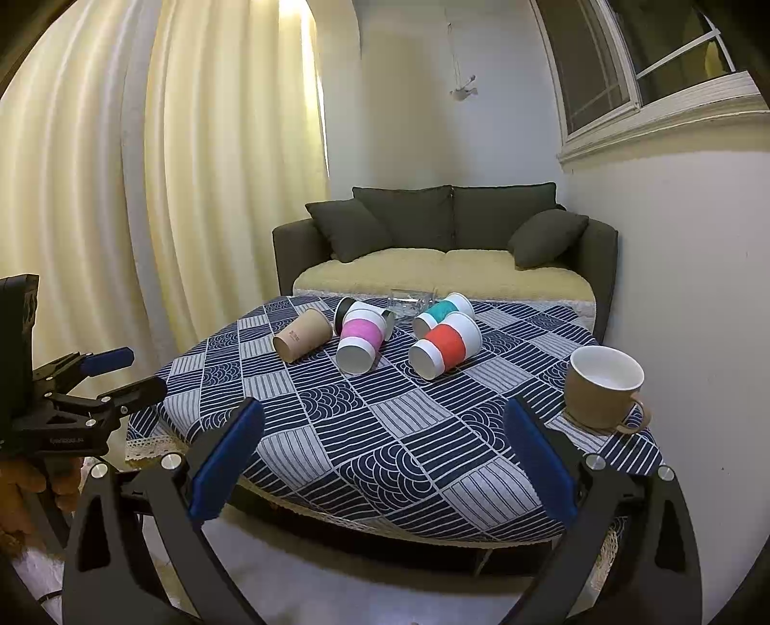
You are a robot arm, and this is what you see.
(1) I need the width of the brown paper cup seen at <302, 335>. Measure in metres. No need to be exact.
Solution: 0.06
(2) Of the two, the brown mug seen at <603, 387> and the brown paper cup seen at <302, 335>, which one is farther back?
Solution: brown paper cup
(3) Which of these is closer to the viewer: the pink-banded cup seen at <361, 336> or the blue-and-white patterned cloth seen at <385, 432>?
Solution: blue-and-white patterned cloth
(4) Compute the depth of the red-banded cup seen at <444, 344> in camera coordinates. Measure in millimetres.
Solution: 385
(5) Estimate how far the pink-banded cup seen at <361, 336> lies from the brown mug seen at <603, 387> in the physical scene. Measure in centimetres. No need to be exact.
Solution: 32
